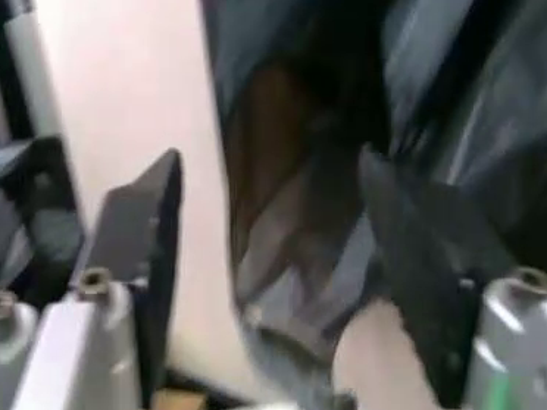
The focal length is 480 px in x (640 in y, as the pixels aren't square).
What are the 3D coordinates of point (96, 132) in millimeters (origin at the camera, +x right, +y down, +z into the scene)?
(-248, -76, 645)

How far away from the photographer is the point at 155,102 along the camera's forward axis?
0.595m

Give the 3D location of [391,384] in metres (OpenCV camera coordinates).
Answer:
(0.116, 0.133, 0.496)

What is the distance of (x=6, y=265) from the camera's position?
68.2 centimetres

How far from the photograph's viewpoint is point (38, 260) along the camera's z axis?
2.280 ft

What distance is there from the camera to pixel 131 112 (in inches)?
24.32

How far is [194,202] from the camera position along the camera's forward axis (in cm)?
60.4

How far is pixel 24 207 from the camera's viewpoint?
755mm

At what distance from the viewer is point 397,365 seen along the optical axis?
48.4 cm

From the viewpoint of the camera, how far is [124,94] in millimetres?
613

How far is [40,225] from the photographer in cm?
74.5

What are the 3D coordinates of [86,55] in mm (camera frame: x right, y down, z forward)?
(-252, -151, 614)
